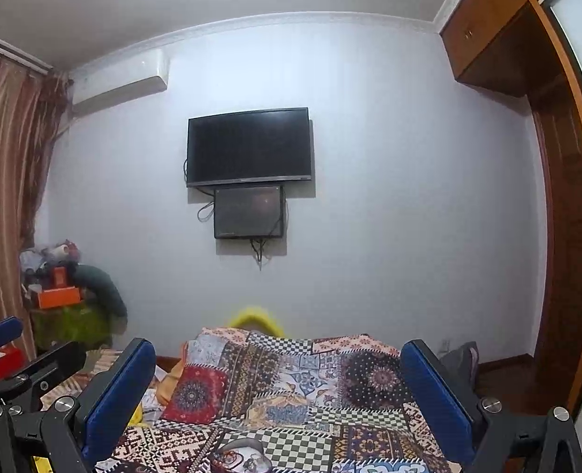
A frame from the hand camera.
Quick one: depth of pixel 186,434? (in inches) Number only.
17.1
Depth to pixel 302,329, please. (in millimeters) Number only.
1632
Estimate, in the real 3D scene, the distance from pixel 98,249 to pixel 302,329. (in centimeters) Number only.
149.2
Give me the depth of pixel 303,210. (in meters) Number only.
1.628
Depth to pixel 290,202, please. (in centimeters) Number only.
163.2
